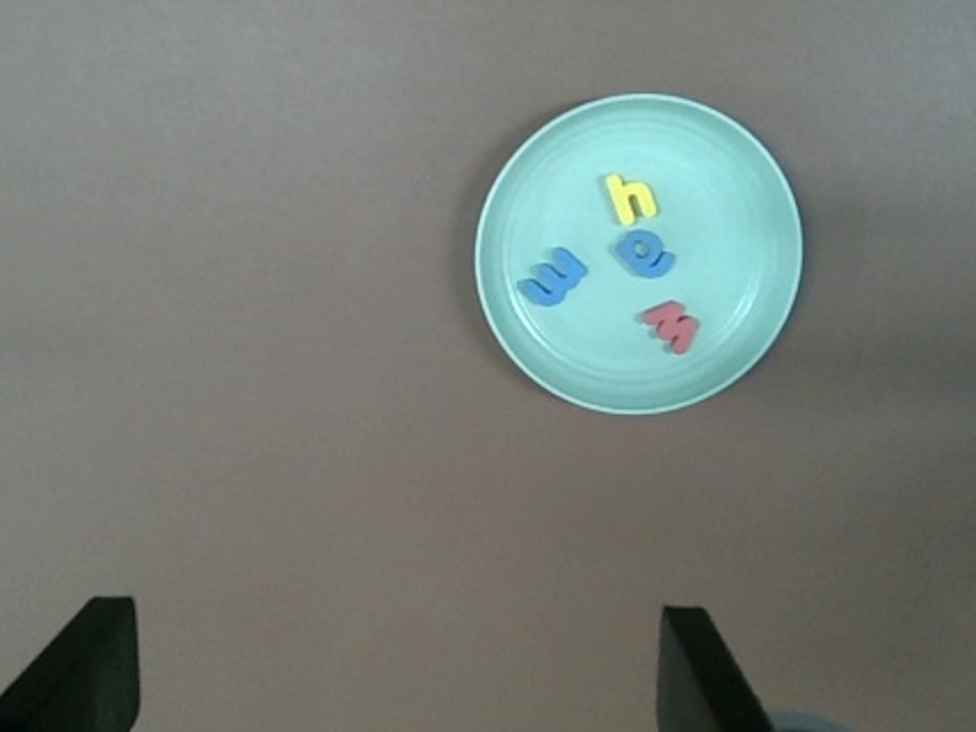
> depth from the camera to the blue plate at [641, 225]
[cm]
Estimated at 56.0 centimeters.
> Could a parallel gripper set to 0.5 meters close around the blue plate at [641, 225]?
Yes.
